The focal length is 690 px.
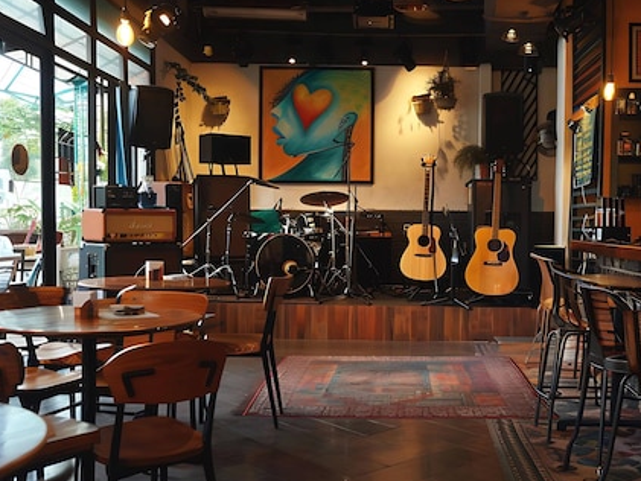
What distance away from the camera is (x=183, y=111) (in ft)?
31.3

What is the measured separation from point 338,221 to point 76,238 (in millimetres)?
3164

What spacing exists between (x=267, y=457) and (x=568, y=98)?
5.99 m

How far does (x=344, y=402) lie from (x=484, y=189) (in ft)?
13.7

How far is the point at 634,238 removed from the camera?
6.24 m

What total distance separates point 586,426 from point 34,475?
2.86 metres

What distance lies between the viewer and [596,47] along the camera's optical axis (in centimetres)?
647

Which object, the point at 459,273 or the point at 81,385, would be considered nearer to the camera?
the point at 81,385

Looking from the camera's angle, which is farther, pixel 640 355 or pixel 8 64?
pixel 8 64

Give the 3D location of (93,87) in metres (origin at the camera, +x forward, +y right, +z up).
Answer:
(7.04, -2.24, 1.52)

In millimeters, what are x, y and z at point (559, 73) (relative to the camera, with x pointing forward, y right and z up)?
(8138, 2903, 2027)

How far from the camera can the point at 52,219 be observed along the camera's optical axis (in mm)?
6093

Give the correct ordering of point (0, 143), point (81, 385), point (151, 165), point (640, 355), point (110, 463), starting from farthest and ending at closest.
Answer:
point (151, 165) → point (0, 143) → point (81, 385) → point (640, 355) → point (110, 463)

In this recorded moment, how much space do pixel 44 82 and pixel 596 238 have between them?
4.66 metres

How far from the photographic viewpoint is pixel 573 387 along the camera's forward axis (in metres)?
4.79

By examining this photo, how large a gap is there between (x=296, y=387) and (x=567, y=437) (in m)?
2.00

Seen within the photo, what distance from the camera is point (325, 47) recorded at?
9546 millimetres

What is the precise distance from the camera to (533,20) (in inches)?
271

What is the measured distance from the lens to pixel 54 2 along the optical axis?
6.06 metres

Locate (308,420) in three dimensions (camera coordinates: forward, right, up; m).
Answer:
(4.17, -0.07, -1.09)

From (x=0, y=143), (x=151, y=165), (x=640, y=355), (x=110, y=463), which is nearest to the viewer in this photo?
(x=110, y=463)

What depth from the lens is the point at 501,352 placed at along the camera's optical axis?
20.4ft

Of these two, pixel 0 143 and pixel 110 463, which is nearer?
pixel 110 463
